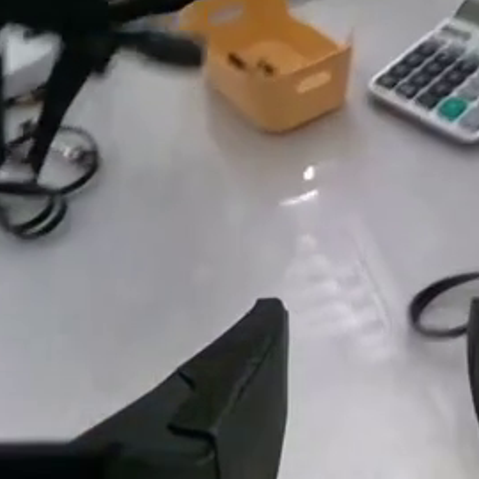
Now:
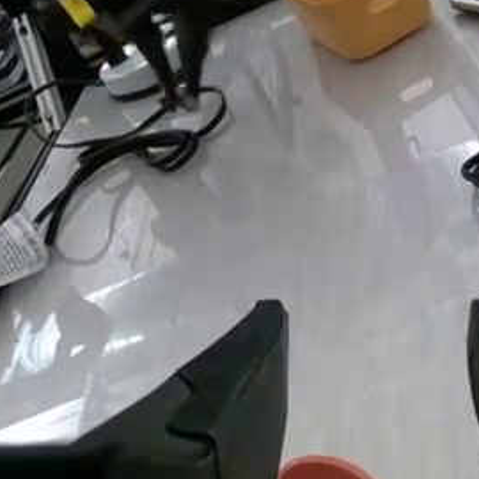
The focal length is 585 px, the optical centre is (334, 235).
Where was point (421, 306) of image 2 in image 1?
[370, 469]
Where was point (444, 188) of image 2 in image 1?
[379, 323]
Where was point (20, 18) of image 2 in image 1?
out of view
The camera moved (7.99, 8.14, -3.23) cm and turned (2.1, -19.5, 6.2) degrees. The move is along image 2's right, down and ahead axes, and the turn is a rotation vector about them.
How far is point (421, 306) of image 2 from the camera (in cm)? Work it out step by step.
In image 1: (370, 469)
Lens distortion: small
Corrected for the turn = (370, 469) rotated by (-2.1, 19.5, -6.2) degrees = (615, 500)
Disparity in x = 615 - 421 = 194 px
Pixels from centre = 615 - 334 = 281 px
Depth = (focal length * move right - pixels from centre * move ahead) / disparity = (585 * 7.99 - 281 * (-3.23)) / 194 = (4674.15 - (-907.63)) / 194 = 5581.78 / 194 = 28.8 cm
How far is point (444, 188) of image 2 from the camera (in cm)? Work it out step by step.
In image 1: (379, 323)
Lens distortion: small
Corrected for the turn = (379, 323) rotated by (-2.1, 19.5, -6.2) degrees = (606, 337)
Disparity in x = 606 - 444 = 162 px
Pixels from centre = 606 - 334 = 272 px
Depth = (focal length * move right - pixels from centre * move ahead) / disparity = (585 * 7.99 - 272 * (-3.23)) / 162 = (4674.15 - (-878.56)) / 162 = 5552.71 / 162 = 34.3 cm
